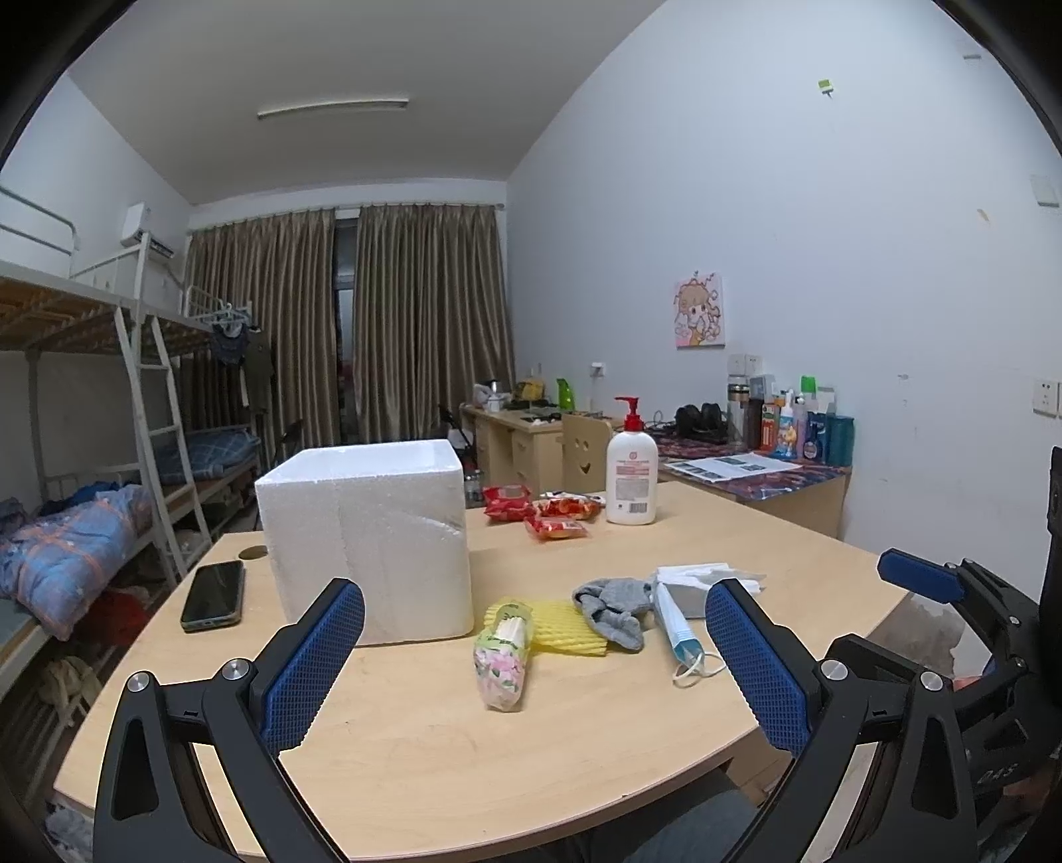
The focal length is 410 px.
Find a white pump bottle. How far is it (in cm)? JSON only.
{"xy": [630, 465], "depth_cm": 60.1}
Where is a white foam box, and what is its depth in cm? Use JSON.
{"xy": [368, 525], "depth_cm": 30.2}
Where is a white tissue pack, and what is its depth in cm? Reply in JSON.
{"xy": [696, 585], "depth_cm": 34.4}
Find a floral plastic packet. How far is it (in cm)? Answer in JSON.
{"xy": [502, 654], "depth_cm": 27.1}
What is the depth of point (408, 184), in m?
3.250
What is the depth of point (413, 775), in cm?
19.0
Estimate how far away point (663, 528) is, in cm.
60.9
